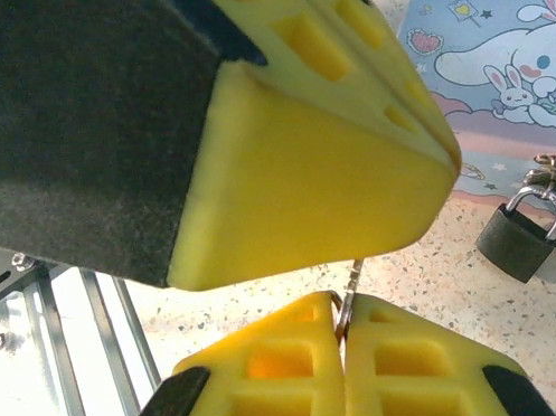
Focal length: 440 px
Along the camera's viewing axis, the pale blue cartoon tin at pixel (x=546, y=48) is 20 cm out.
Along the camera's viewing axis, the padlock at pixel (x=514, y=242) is 21 cm out.
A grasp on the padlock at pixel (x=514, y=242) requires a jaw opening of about 3 cm.
